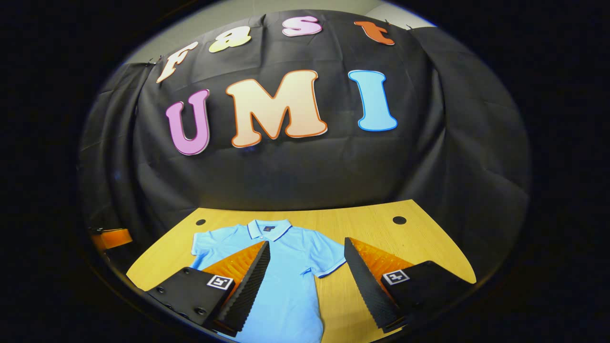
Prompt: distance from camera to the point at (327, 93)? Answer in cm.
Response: 49.0

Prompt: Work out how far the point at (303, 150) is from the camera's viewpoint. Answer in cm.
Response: 54.5

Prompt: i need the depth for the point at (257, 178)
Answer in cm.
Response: 58.4

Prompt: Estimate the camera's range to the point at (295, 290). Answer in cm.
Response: 25.9

